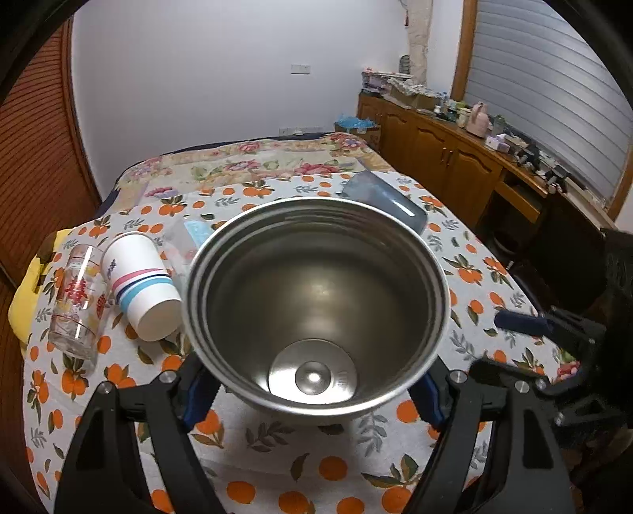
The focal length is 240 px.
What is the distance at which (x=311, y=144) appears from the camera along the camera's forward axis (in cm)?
124.2

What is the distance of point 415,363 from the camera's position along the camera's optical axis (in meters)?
0.071

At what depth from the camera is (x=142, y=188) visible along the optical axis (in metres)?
0.814

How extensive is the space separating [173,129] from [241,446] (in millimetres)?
2178

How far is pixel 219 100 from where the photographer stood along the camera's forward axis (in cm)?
154.2

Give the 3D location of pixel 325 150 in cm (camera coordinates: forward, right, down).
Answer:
(119.6, 5.9, -59.5)

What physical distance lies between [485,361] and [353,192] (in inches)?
9.23

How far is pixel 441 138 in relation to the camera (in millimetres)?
1254

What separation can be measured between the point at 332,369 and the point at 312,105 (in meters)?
2.287

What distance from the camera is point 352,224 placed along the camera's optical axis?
0.114 m

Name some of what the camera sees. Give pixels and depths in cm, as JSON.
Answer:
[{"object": "cup", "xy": [317, 301], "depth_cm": 13.4}]

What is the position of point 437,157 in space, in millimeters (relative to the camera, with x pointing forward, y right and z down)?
(1344, 807, -693)

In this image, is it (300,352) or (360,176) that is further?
(360,176)

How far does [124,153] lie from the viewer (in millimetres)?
1451

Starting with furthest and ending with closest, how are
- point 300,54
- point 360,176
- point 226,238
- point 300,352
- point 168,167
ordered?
point 300,54 → point 168,167 → point 360,176 → point 300,352 → point 226,238

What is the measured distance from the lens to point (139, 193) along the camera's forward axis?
30.81 inches

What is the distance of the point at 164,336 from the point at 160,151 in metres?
2.120

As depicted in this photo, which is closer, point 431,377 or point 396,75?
point 431,377
